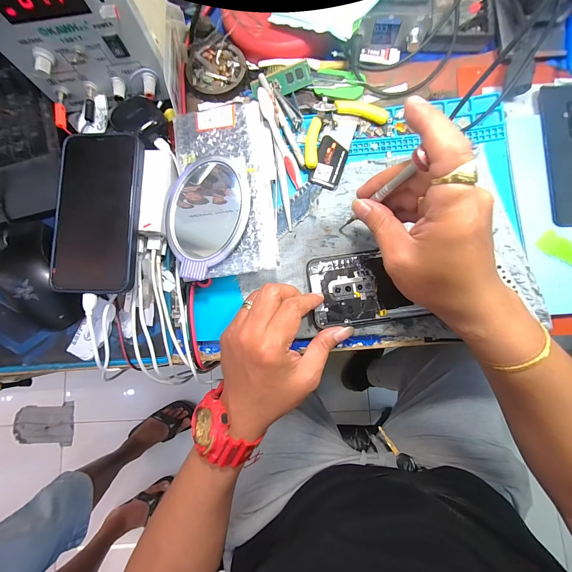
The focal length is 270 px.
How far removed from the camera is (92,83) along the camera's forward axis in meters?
0.289

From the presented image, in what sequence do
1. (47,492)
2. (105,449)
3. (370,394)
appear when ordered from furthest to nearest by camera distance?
(105,449) > (370,394) > (47,492)

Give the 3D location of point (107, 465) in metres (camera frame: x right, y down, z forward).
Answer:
(-0.546, 0.549, 0.817)

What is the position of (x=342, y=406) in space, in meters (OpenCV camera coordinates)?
(0.217, 0.465, 1.029)

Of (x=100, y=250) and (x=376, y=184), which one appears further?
(x=100, y=250)

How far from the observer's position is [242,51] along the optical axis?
0.316 metres

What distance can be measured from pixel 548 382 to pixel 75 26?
495 millimetres

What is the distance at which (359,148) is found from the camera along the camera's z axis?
0.973 feet

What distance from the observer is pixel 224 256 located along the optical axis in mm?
254

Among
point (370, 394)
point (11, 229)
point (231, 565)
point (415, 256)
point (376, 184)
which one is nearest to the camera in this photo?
point (415, 256)

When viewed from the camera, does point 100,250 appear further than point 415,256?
Yes

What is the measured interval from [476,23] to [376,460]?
0.606 meters

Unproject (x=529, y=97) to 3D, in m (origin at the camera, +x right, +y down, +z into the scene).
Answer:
(0.264, -0.204, 0.290)

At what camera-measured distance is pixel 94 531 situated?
977 mm

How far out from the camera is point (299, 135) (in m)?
0.306

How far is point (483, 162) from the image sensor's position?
281 mm

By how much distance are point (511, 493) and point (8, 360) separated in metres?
0.719

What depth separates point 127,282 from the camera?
253 mm

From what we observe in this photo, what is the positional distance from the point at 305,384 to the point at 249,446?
76mm

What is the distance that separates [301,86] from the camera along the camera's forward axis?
30.6 cm

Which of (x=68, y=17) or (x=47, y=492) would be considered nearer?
(x=68, y=17)

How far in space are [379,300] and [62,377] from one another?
54.73 inches

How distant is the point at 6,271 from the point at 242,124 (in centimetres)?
28.3
